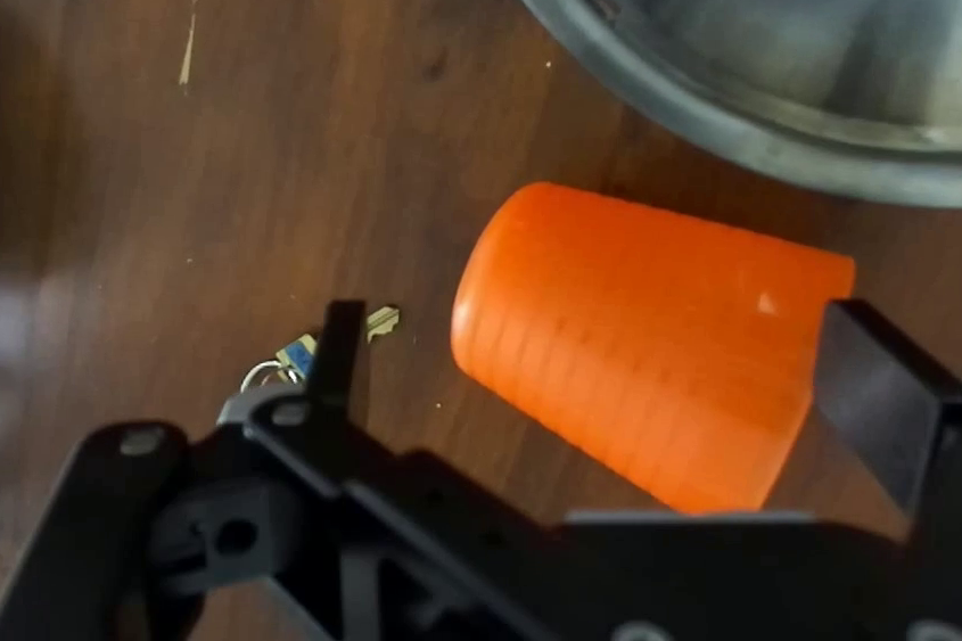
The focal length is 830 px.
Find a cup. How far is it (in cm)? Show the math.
Location: (649, 344)
Opposite edges: (593, 458), (682, 214)
Apparent size = √((682 − 593)² + (458 − 214)²) = 260 px
Physical size ≈ 6.6 cm
Distance = focal length × physical size ÷ apparent size = 830 × 6.6 ÷ 260 = 21.1 cm
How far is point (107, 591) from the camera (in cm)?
8.3
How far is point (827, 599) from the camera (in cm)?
8.4
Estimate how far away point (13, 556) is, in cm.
36.5
